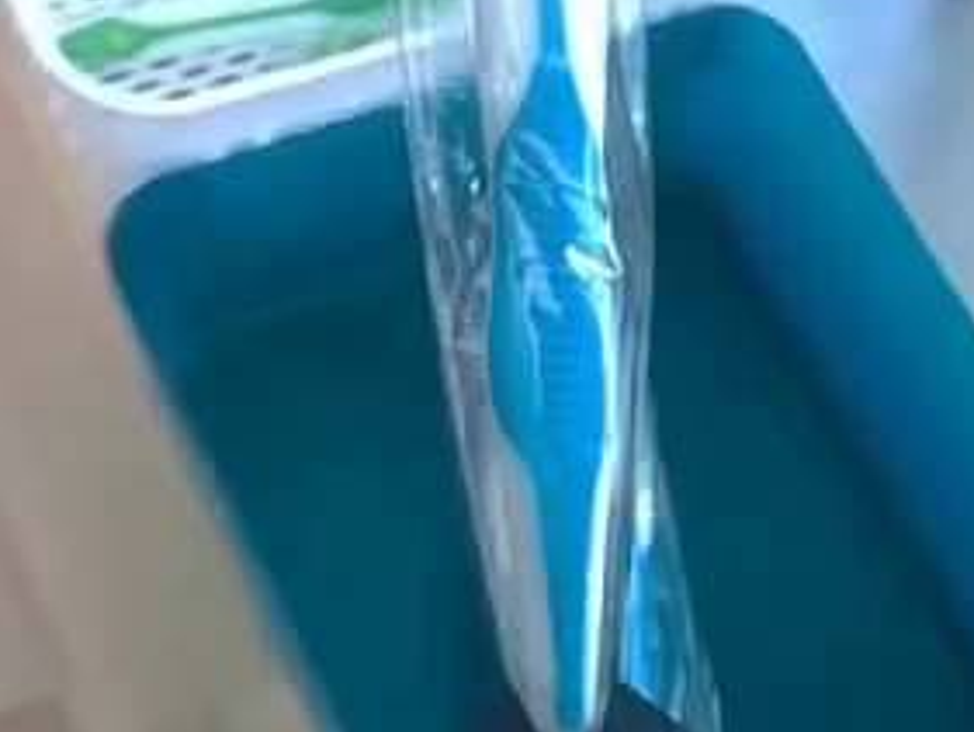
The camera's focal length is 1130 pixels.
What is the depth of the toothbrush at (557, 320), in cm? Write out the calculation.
Actual size ≈ 1.2 cm
Opposite edges: (490, 323), (619, 319)
Size in the image = √((619 - 490)² + (323 - 319)²) = 129 px
Distance = focal length × actual size / size in the image = 1130 × 1.2 / 129 = 10.5 cm
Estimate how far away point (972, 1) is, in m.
1.60
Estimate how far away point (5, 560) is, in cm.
27.2
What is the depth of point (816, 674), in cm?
30.5
